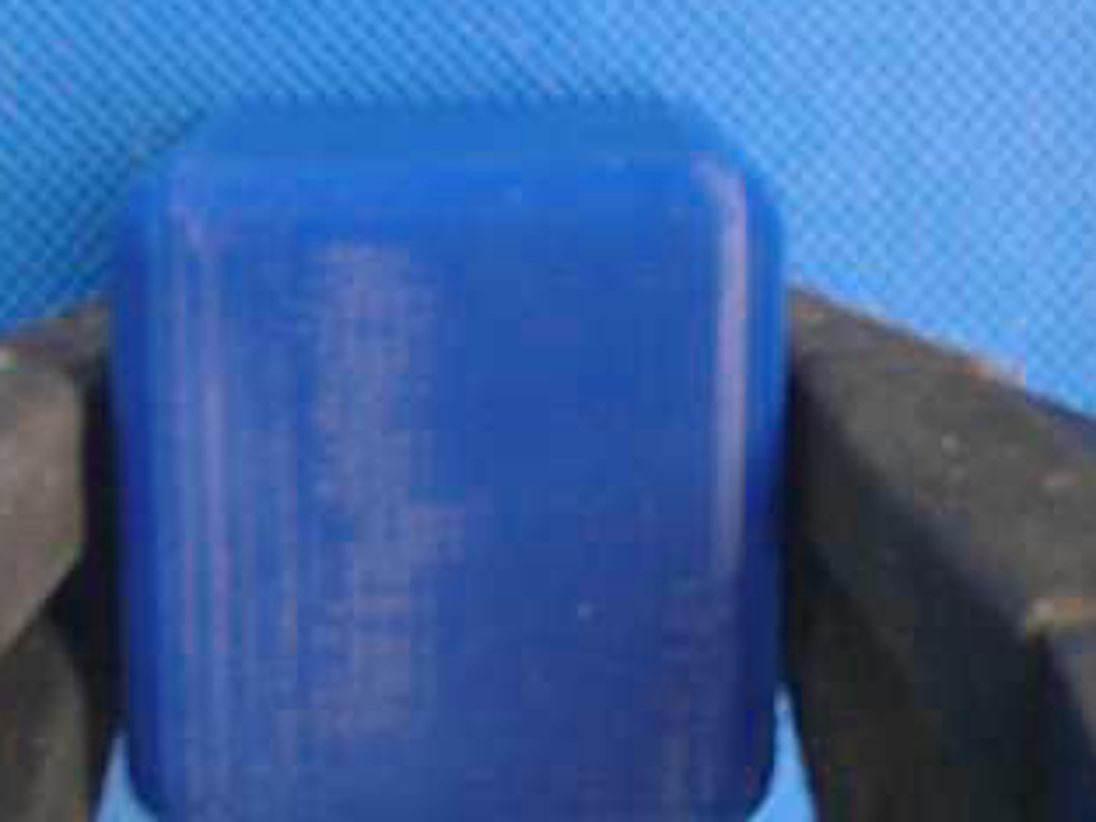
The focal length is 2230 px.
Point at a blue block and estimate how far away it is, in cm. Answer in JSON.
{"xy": [453, 358], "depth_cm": 12.2}
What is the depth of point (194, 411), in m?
0.123
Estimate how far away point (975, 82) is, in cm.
16.4
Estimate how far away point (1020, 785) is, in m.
0.098
